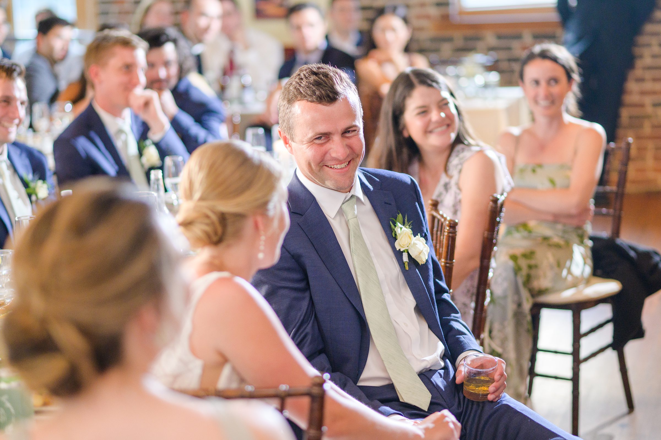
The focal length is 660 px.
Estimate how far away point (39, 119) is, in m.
4.789
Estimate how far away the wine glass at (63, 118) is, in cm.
495.7
